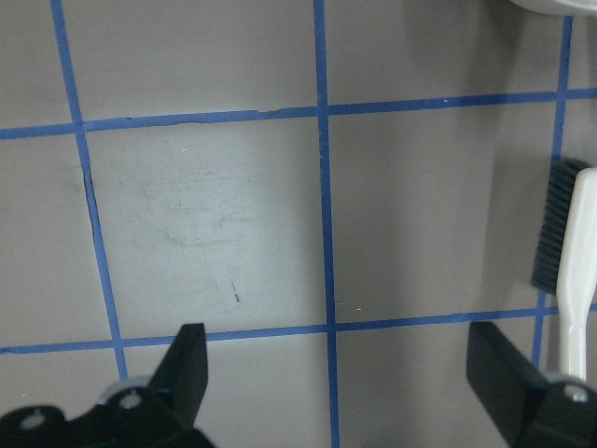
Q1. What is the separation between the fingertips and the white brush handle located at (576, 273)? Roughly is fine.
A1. Estimated at 37 centimetres.

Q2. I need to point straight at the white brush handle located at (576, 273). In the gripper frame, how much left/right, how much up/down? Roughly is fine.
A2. Move 25 centimetres right and 7 centimetres down.

